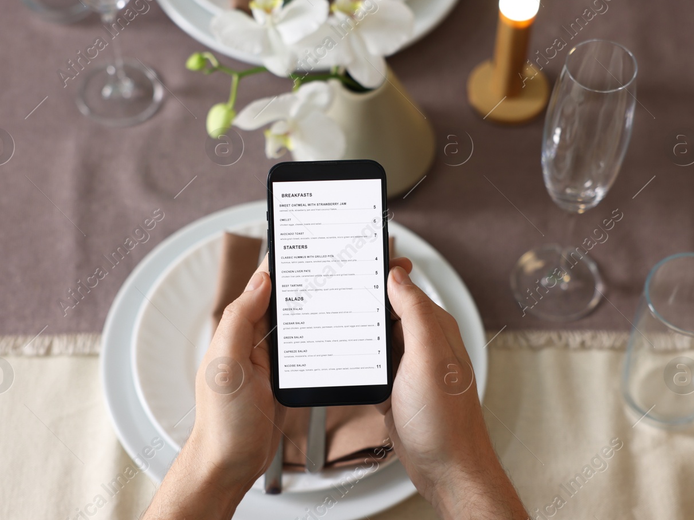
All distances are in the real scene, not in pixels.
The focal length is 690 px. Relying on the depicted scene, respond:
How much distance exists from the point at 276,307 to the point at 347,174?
123 millimetres

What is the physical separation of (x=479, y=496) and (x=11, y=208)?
0.61 meters

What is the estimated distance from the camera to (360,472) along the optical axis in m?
0.60

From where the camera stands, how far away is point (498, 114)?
827mm

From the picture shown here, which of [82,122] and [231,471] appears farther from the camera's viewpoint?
[82,122]

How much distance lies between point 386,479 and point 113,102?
1.86 ft

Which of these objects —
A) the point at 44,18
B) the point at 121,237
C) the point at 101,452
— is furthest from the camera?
the point at 44,18

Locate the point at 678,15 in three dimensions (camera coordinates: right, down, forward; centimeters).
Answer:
(42, -31, 89)

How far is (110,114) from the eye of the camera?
854 mm

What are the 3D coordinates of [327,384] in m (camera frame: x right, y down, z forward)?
(-0.02, 0.10, 0.56)

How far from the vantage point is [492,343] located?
700mm

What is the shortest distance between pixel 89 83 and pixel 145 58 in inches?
3.1

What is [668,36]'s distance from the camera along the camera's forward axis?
2.88ft

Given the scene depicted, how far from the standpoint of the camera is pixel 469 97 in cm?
84

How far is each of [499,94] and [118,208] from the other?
0.47 m

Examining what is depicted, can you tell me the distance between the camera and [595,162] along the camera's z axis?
0.65 meters

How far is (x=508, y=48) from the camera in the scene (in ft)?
2.60

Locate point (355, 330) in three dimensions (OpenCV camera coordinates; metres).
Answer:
(0.01, 0.06, 0.56)

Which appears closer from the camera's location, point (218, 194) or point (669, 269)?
point (669, 269)

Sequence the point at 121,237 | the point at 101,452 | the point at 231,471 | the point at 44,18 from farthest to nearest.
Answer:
the point at 44,18
the point at 121,237
the point at 101,452
the point at 231,471

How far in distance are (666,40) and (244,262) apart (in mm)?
608

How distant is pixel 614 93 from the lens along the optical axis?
59cm
